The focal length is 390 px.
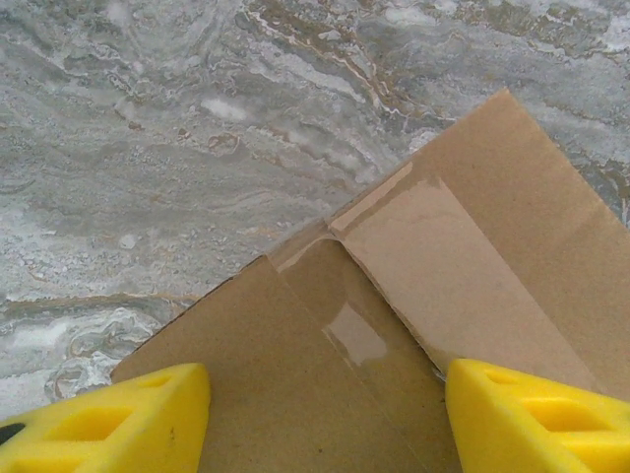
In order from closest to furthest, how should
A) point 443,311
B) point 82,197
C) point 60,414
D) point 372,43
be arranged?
1. point 60,414
2. point 443,311
3. point 82,197
4. point 372,43

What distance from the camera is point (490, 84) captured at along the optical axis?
0.945ft

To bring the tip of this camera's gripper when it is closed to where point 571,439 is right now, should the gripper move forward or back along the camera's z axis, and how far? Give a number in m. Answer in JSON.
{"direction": "back", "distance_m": 0.036}

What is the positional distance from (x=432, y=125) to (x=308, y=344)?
0.761 feet

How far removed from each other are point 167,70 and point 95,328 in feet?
0.616

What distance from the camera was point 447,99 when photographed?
28.5 centimetres

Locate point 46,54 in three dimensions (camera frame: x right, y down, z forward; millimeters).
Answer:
(-199, -133, 278)

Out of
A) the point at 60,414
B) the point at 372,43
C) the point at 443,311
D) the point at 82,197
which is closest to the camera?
the point at 60,414

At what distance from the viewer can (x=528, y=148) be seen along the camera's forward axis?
0.332 feet

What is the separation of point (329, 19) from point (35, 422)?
0.996 feet

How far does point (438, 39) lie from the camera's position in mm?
291

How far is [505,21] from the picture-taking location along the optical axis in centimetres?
29.5

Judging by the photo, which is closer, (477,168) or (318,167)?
(477,168)

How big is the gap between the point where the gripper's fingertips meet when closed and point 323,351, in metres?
0.007

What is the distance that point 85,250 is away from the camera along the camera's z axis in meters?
0.261

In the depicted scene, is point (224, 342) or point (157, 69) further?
point (157, 69)

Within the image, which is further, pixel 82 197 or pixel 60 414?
pixel 82 197

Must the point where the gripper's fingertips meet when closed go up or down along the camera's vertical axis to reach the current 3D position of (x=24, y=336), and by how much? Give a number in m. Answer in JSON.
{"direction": "down", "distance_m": 0.030}

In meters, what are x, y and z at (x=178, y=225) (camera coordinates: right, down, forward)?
(-0.097, -0.008, 0.265)

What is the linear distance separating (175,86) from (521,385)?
286 mm

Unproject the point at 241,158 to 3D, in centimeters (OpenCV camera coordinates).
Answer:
(-5.5, -5.6, 27.3)

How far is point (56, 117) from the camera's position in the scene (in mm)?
272

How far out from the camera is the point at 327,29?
0.289 metres

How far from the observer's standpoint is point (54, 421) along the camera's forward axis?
0.213 feet

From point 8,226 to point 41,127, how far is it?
7.2 cm

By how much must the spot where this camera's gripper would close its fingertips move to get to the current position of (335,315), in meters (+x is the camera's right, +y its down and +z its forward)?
(0.002, -0.016, 0.003)
